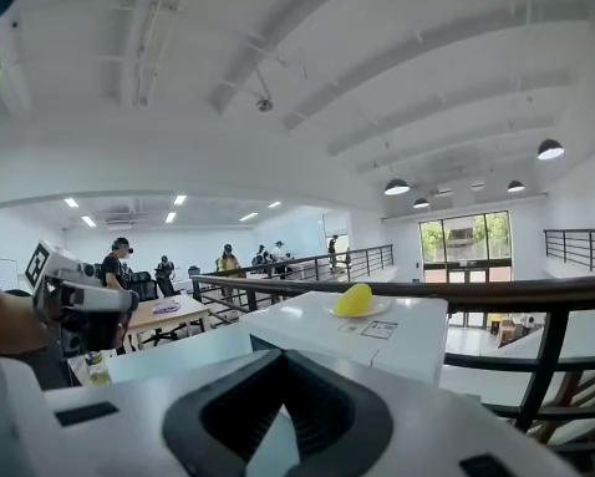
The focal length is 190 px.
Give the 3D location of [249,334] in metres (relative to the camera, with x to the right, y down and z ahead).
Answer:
(-0.119, 0.240, 0.426)

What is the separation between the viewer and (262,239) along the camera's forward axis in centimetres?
597.2

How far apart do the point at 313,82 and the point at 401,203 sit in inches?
215.66

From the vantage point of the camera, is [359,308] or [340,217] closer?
[359,308]

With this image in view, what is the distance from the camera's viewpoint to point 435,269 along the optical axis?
20.873 feet

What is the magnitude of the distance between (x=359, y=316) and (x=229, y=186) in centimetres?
287.7

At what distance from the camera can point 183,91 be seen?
6.669 ft

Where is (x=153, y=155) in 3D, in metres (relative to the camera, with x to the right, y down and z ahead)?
(-1.898, -1.155, 2.040)

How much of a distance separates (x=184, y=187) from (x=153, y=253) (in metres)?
4.127

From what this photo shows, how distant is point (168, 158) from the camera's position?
218.2 cm

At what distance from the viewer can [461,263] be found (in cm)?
559.5

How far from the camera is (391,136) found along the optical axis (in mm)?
3875

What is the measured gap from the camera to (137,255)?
15.382 feet

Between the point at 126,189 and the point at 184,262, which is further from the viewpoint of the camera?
the point at 184,262

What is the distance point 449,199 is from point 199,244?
833.7 cm

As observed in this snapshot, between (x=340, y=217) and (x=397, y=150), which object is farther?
(x=340, y=217)

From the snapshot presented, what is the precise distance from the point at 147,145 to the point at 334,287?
113.05 inches

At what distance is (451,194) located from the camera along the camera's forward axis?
5.047 metres

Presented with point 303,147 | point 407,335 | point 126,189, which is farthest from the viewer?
point 303,147

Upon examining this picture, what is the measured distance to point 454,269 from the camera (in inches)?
228.78

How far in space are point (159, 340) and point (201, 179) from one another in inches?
96.31

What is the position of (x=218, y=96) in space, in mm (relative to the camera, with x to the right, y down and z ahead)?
(-1167, -2184, 2383)

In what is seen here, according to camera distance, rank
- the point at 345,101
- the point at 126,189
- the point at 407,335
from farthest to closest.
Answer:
1. the point at 345,101
2. the point at 126,189
3. the point at 407,335
